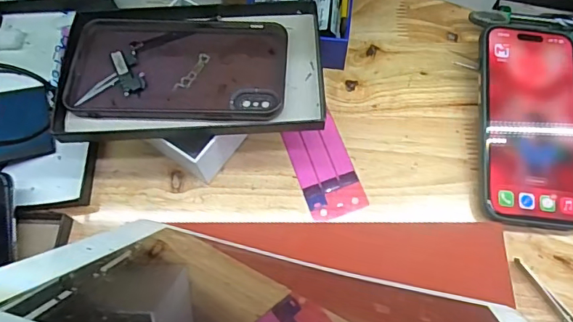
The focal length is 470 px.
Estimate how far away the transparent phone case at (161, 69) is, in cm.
32.5
